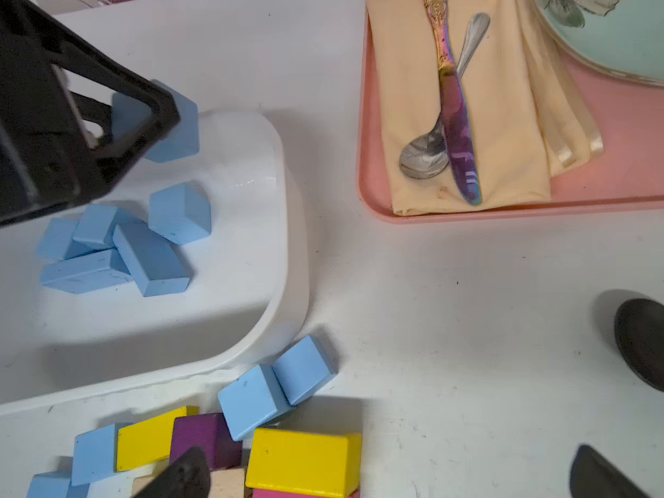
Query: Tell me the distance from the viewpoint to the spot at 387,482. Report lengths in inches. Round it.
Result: Depth: 8 inches.
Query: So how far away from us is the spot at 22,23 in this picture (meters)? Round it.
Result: I'd say 0.14 meters.
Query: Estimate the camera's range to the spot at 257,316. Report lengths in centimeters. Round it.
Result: Depth: 27 centimeters.
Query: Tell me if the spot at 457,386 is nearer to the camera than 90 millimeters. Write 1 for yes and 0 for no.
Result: 0
